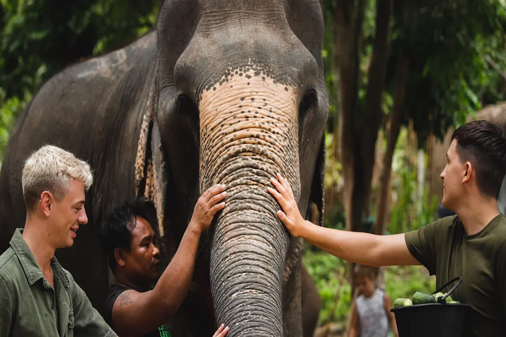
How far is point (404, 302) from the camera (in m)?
3.305
